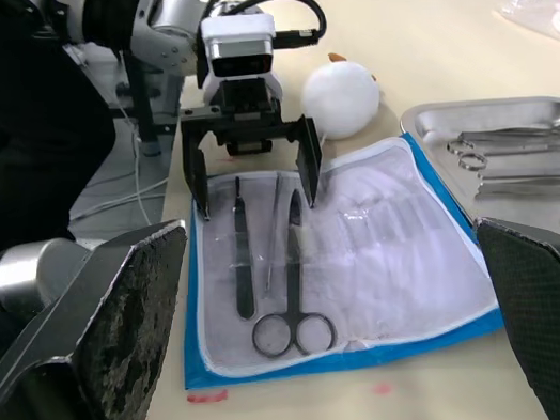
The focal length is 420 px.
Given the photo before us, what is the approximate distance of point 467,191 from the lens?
1.037 ft

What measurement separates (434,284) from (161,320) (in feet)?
0.65

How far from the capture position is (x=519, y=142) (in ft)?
1.22

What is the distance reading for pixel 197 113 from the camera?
30.7 centimetres

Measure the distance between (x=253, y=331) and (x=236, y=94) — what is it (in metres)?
0.17

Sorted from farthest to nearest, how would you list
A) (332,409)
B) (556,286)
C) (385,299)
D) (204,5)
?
(204,5)
(385,299)
(332,409)
(556,286)

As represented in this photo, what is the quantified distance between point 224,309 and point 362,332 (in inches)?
3.09

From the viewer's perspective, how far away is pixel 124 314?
0.219 ft

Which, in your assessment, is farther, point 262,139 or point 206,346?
point 262,139

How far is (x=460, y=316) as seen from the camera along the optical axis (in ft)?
0.74

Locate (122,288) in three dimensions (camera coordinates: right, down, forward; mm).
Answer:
(-25, 12, 66)

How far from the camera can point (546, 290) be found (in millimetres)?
71

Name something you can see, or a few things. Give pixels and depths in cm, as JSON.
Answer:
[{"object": "tray", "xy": [547, 125], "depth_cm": 39.2}]

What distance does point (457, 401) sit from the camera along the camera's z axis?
209 millimetres

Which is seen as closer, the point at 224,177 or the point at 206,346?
the point at 206,346

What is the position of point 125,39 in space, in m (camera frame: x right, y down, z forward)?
(-0.137, -0.151, 0.369)

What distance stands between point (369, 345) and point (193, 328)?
0.10 metres

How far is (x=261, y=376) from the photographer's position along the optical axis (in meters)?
0.21
